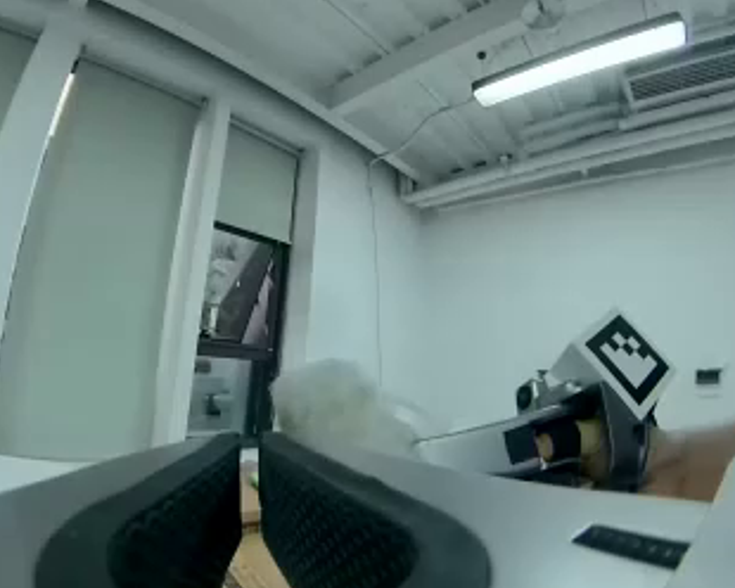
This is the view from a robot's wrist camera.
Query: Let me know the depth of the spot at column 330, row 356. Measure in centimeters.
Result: 234.1 centimeters
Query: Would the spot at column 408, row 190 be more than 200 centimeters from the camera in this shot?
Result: yep
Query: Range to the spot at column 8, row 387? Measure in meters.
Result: 0.978 meters
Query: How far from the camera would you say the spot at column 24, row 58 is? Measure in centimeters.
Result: 94.8 centimeters
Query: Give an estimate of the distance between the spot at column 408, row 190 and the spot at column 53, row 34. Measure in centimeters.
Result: 286.4 centimeters
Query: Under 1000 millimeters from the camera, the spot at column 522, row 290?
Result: nope
